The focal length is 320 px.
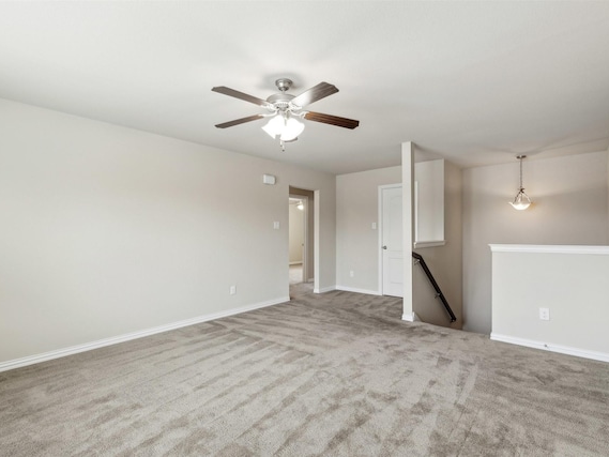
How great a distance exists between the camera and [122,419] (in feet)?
6.73

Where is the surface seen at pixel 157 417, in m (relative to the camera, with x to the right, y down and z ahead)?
(-0.95, 1.22, 2.06)

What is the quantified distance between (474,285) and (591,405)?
12.8ft

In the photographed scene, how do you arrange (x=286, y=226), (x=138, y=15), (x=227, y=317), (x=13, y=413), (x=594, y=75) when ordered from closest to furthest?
1. (x=138, y=15)
2. (x=13, y=413)
3. (x=594, y=75)
4. (x=227, y=317)
5. (x=286, y=226)

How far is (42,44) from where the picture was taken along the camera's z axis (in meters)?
1.98

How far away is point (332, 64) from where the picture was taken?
2.25 metres

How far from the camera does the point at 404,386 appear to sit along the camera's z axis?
248 centimetres

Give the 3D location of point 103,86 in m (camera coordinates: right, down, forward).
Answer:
(-1.62, -1.14, 2.56)

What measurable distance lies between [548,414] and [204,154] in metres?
4.25

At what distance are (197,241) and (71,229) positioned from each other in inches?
55.5

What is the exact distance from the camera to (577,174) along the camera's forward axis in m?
5.03

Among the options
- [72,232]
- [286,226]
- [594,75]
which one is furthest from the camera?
[286,226]

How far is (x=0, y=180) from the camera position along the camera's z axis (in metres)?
2.74

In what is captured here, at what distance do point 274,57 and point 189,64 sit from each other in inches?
24.0

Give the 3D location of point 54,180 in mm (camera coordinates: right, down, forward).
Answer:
(-2397, -460, 3035)

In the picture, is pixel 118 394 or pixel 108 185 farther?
pixel 108 185

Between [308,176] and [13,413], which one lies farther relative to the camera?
[308,176]

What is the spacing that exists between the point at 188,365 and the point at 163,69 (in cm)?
243

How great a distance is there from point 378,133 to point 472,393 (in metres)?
2.79

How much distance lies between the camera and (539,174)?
533 cm

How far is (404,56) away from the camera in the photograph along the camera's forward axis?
216cm

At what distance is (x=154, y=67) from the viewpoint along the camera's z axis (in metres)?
2.29

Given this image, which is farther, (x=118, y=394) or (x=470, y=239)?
(x=470, y=239)
